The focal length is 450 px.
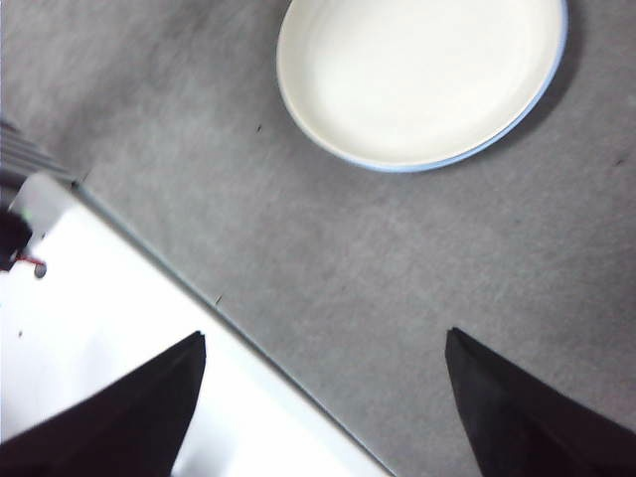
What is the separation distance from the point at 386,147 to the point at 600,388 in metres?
0.210

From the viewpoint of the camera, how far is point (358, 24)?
0.376 metres

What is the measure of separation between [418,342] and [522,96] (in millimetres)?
180

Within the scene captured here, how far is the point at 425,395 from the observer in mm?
305

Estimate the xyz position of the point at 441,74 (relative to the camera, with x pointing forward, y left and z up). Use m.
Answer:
(0.339, -0.087, 0.123)

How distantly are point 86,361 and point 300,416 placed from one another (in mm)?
221

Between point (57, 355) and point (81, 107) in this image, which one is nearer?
point (57, 355)

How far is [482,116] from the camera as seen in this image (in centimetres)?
31.8

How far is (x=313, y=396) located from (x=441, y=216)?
0.163 m

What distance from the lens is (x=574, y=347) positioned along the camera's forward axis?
10.92 inches

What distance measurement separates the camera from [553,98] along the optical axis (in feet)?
1.021

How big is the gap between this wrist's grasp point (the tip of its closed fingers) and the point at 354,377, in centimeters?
21.6

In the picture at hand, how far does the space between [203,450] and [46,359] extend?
200mm

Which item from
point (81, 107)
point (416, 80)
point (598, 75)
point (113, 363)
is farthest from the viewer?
point (81, 107)

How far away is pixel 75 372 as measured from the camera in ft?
1.384

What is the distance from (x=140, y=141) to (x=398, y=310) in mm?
312

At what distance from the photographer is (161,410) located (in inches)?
3.76

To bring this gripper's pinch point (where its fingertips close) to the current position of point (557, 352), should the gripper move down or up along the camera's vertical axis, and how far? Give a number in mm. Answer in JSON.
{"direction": "down", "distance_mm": 42}

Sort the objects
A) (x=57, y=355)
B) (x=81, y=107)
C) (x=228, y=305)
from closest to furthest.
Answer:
(x=228, y=305) → (x=57, y=355) → (x=81, y=107)

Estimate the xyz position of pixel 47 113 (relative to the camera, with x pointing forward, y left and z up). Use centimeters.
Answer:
(52.1, 32.3, 14.3)

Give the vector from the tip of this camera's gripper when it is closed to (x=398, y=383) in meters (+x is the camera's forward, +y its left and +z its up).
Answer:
(0.190, -0.050, -0.072)

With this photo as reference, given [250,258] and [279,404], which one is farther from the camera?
[250,258]

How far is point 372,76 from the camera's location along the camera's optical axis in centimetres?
36.2

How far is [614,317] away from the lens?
0.272 m

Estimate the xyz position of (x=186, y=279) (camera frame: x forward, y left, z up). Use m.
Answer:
(0.399, 0.124, -0.038)

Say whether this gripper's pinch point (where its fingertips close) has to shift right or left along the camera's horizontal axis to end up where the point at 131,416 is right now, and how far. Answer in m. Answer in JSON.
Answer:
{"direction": "left", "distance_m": 0.037}

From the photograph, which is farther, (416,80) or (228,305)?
(228,305)
